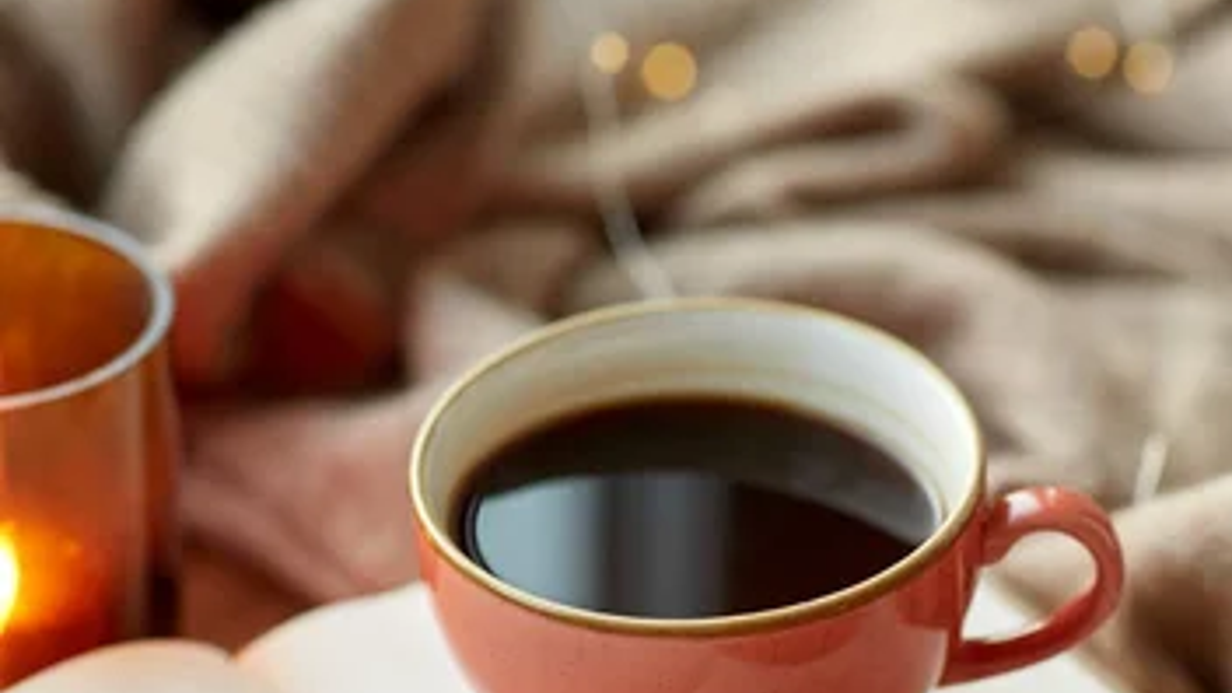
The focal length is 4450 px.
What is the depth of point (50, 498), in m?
0.761
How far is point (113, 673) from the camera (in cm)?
76.5
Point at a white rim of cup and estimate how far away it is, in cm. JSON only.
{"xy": [691, 621], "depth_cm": 70.8}
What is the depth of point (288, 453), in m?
0.856
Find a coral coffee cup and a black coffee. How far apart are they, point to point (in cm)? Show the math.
Coral coffee cup: pixel (764, 656), depth ≈ 71.0 cm
Black coffee: pixel (691, 509), depth ≈ 75.7 cm
Difference in the image plane ≈ 2.8 cm
Depth difference = 75.7 - 71.0 = 4.7 cm
Distance = √(difference in the image plane² + depth difference²) = √(2.8² + 4.7²) = 5.5 cm
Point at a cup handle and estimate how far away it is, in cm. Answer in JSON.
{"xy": [1069, 614], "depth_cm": 74.8}
